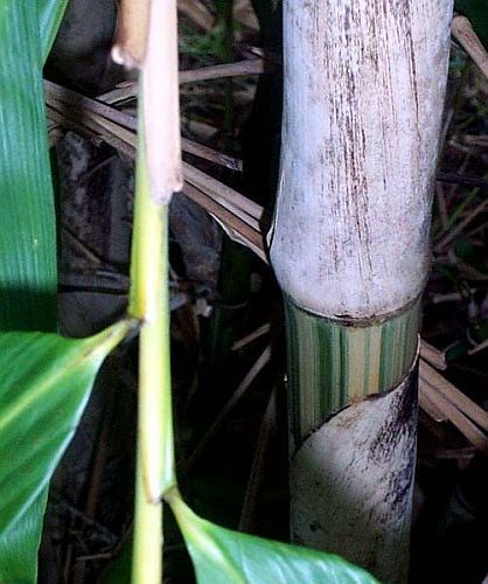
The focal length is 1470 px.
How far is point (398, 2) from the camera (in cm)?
31.9
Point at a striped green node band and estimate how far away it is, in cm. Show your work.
Location: (343, 361)
Opposite edges: (288, 391), (420, 318)
Size in pixels = sqrt((420 - 288)**2 + (391 - 318)**2) = 151 px
Actual size ~ 4.0 cm
Distance from the camera = focal length * actual size / size in pixels = 1470 * 4.0 / 151 = 38.9 cm
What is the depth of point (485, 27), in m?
0.440
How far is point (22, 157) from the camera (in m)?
0.333
